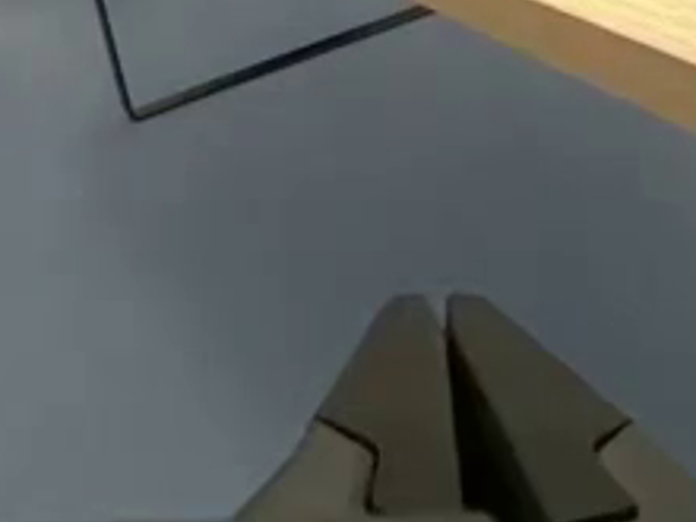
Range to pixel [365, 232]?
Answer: about 40.2 cm
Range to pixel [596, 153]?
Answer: about 43.2 cm
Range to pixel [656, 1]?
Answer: about 16.5 cm
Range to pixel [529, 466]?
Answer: about 7.1 cm
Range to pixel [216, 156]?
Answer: about 46.8 cm
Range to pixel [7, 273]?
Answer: about 41.0 cm
